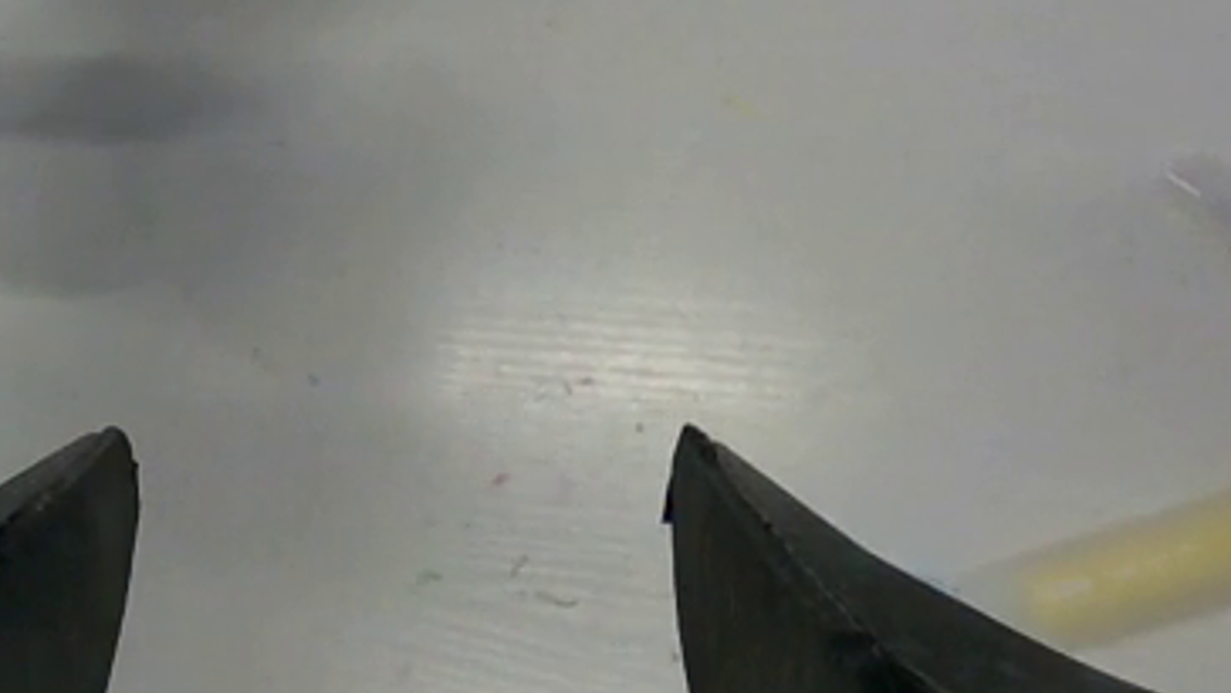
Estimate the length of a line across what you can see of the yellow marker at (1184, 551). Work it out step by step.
Real size ≈ 2.4 cm
Edges: (1172, 512), (1202, 609)
Size in the image = sqrt((1202 - 1172)^2 + (609 - 512)^2) = 102 px
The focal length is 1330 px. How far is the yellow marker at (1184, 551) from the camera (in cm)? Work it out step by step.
Depth = focal length * real size / size in the image = 1330 * 2.4 / 102 = 31.3 cm
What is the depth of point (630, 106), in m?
0.422
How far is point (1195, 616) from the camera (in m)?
0.329
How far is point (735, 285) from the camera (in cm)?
39.7
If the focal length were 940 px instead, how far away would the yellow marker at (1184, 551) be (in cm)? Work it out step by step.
Depth = focal length * real size / size in the image = 940 * 2.4 / 102 = 22.1 cm
